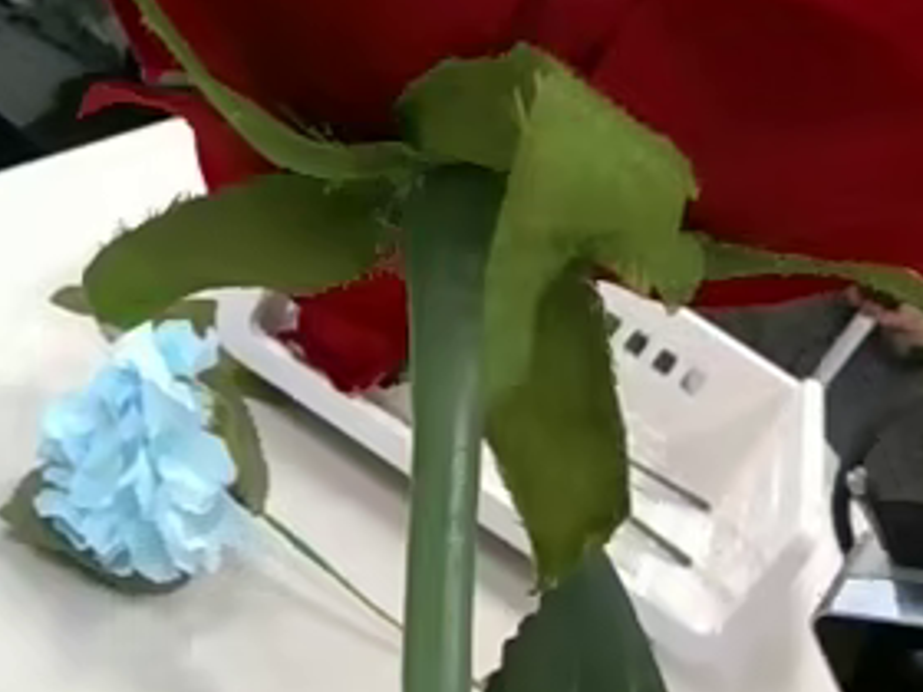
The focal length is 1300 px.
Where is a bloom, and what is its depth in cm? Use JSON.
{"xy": [140, 466], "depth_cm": 57.0}
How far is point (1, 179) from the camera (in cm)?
84.4
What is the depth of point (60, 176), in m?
0.890
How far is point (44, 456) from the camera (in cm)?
62.4
